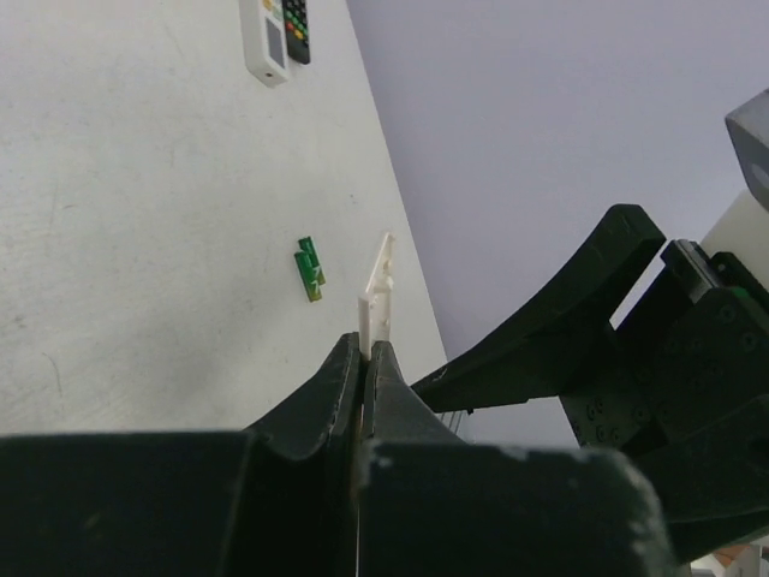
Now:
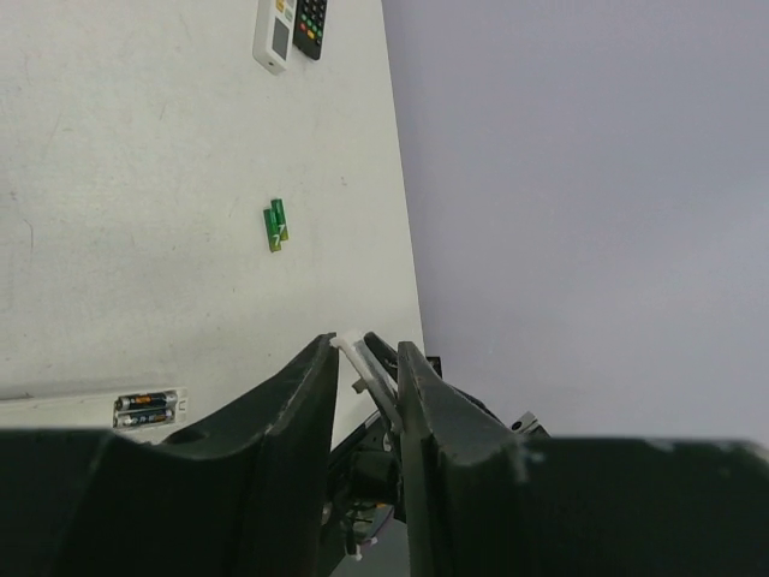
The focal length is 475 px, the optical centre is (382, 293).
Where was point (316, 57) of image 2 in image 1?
[306, 60]
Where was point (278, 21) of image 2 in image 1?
[268, 21]
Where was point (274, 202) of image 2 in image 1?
[303, 242]
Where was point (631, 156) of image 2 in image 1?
[640, 125]
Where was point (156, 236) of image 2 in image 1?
[199, 321]
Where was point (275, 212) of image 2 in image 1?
[308, 253]
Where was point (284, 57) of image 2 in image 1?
[282, 64]
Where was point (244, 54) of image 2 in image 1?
[239, 68]
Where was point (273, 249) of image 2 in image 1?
[313, 299]
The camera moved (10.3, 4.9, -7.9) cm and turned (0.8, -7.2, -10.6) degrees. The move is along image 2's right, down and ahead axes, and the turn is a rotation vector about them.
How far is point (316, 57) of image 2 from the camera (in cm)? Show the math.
In image 1: (306, 60)
Lens distortion: small
Without the rotation = (306, 60) rotated by (-0.8, 7.2, 10.6) degrees = (409, 65)
Disparity in x = 409 − 316 = 93 px
Pixels from centre = 409 − 382 = 27 px
Depth = (focal length × move right − pixels from centre × move ahead) ÷ disparity = (475 × 10.3 − 27 × (-7.9)) ÷ 93 = (4892.5 − (-213.3)) ÷ 93 = 5105.8 ÷ 93 = 54.9 cm
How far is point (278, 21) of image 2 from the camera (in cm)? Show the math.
In image 1: (268, 21)
Lens distortion: small
Without the rotation = (268, 21) rotated by (-0.8, 7.2, 10.6) degrees = (380, 23)
Disparity in x = 380 − 278 = 102 px
Pixels from centre = 380 − 382 = -2 px
Depth = (focal length × move right − pixels from centre × move ahead) ÷ disparity = (475 × 10.3 − (-2) × (-7.9)) ÷ 102 = (4892.5 − 15.8) ÷ 102 = 4876.7 ÷ 102 = 47.8 cm
